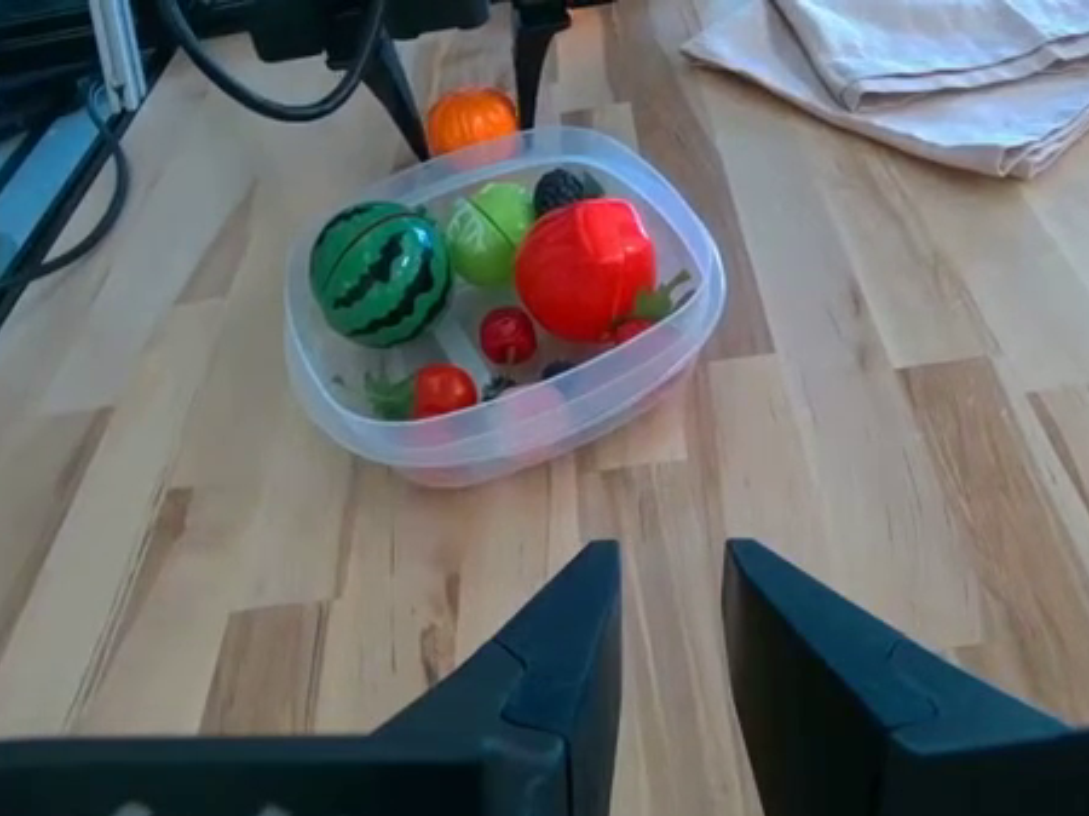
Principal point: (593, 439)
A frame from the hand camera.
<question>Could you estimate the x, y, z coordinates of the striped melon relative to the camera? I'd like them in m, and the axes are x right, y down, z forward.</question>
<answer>(-0.087, -0.063, 0.299)</answer>
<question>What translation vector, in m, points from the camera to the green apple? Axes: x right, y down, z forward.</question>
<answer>(-0.048, -0.092, 0.319)</answer>
